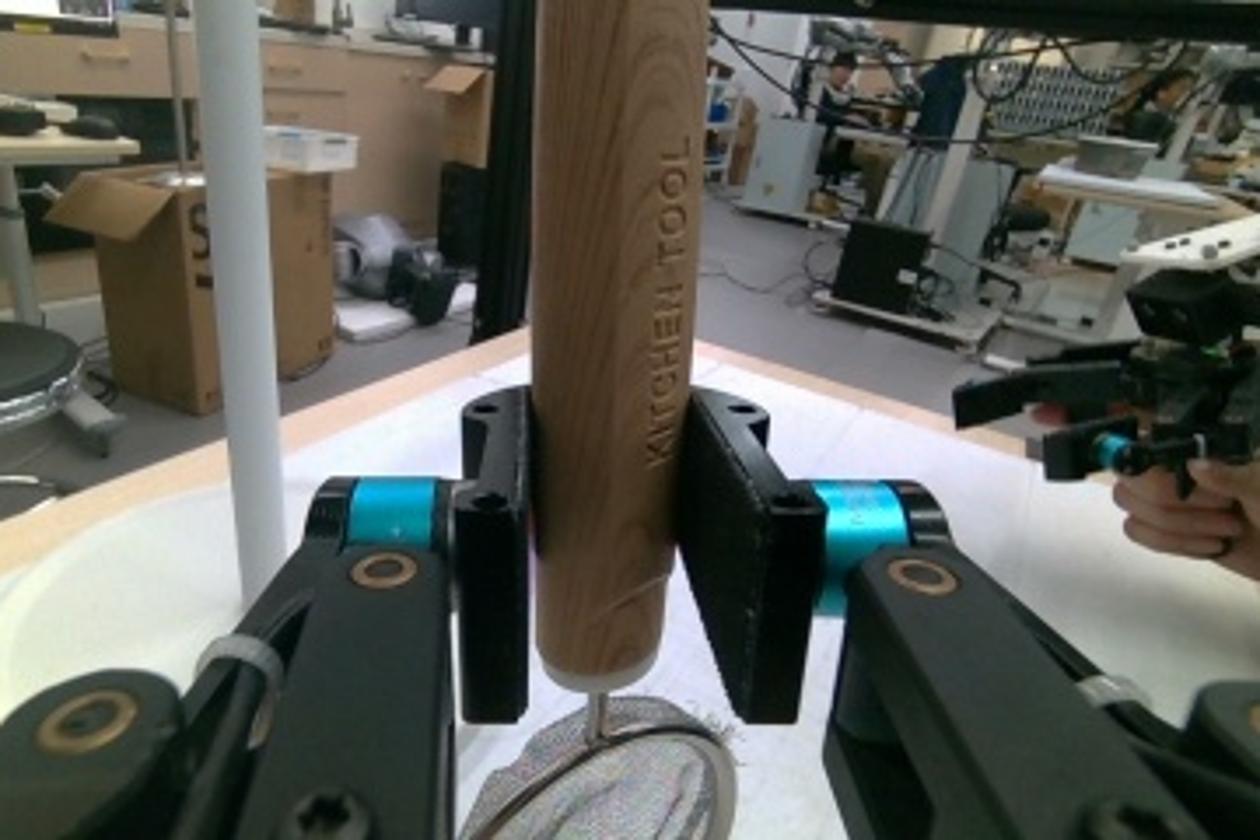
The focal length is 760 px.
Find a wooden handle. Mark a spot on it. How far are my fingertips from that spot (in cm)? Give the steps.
Where the fingertips would meet: at (600, 470), depth ≈ 11.4 cm
Wooden handle: at (621, 85), depth ≈ 8.3 cm
Forward = object depth − fingertip depth = 8.3 − 11.4 = -3.1 cm
Right of the fingertips ≈ 0.0 cm
Down from the fingertips ≈ -4.4 cm
Total distance = √(forward² + right² + down²) = √((-3.1)² + 0.0² + (-4.4)²) = 5.4 cm
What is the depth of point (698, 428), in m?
0.090
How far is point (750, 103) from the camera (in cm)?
554.6
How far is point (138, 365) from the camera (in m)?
1.822
